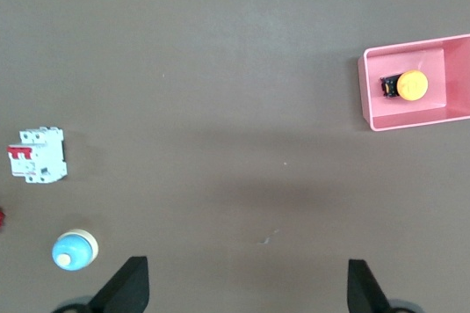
Query: Quick check: fingertips to the button at x=412, y=85, along the approach axis, how far? Use centimeters. Number only.
Result: 28.2
Query: What would it take, sideways and vertically, for the arm to point at the button at x=412, y=85? Use centimeters.
Result: right: 19.1 / up: 10.2
Query: distance gripper fingertips→the bin at x=421, y=120? Use centimeters. Number only.
Result: 38.8
